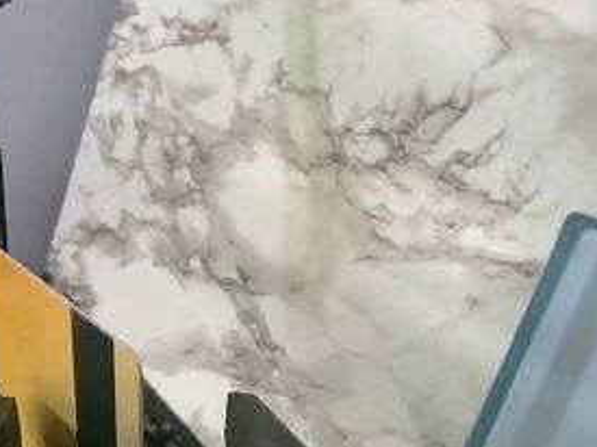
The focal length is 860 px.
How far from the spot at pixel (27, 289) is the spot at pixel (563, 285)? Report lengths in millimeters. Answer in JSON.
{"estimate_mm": 233}

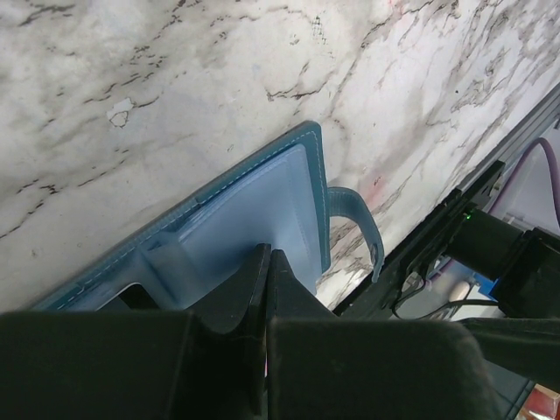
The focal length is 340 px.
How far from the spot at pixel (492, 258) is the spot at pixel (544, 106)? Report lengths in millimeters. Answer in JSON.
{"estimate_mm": 230}

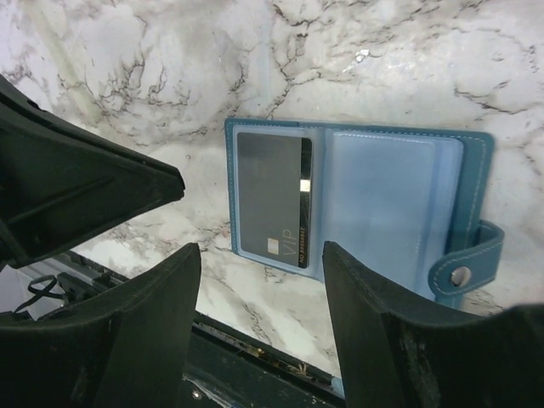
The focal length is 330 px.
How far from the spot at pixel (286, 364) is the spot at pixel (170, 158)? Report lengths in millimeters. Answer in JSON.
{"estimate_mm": 200}

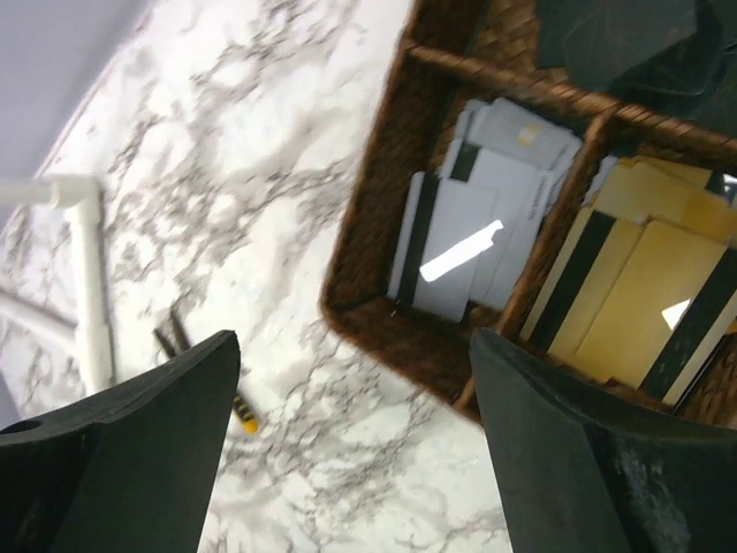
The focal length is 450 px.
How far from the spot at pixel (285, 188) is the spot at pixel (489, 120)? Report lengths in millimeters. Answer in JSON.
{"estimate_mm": 170}

